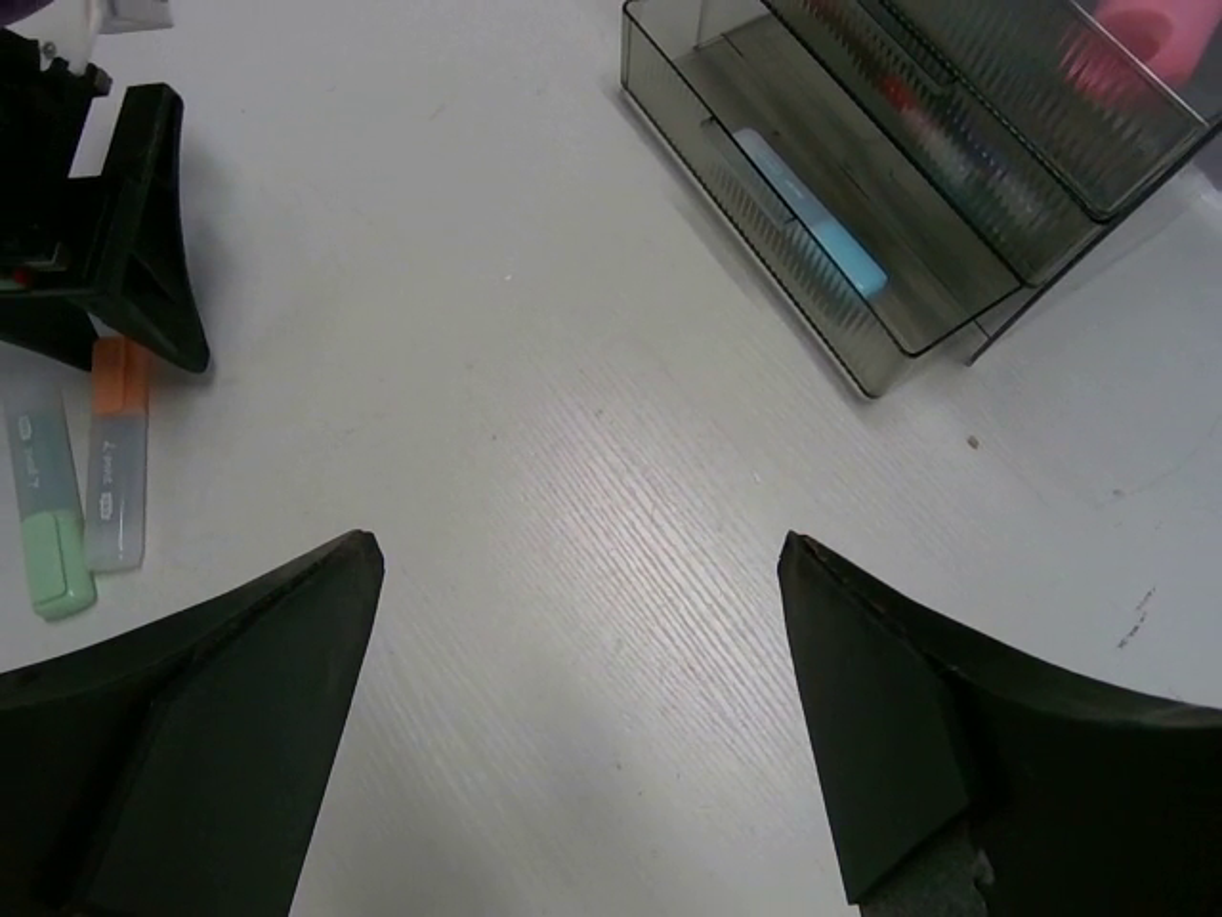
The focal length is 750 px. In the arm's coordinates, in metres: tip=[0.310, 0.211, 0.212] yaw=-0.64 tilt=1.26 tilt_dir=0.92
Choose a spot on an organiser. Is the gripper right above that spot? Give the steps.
Organiser: at (919, 161)
Spot straight below the gripper: (584, 666)
Offset right in the picture ~ 0.156 m
Offset up in the picture ~ 0.229 m
Picture right, in the arm's axes = (cos(yaw), sin(yaw)) = (cos(-0.64), sin(-0.64)) = (0.802, -0.597)
Picture up, in the arm's axes = (-sin(yaw), cos(yaw)) = (0.597, 0.802)
Move = offset right * picture right + offset up * picture up = 0.156 * (0.802, -0.597) + 0.229 * (0.597, 0.802) = (0.262, 0.091) m
Target = tip + move = (0.310, 0.211) + (0.262, 0.091) = (0.572, 0.302) m
Distance to move = sqrt(0.262**2 + 0.091**2) = 0.277 m
Lined up (within 0.02 m)? 0.277 >= 0.02, so no
